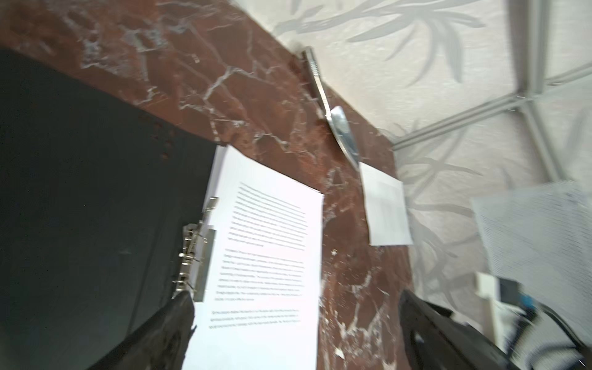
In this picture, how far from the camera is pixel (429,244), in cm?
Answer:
68.7 centimeters, roughly.
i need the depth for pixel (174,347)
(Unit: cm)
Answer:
8.3 centimeters or so.
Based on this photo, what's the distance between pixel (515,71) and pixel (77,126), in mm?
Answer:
About 878 millimeters, straight-line.
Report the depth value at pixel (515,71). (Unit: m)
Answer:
0.538 meters from the camera.
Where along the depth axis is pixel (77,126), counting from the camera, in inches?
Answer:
I'd say 7.5 inches.
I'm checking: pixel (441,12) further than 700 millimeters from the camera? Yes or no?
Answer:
no
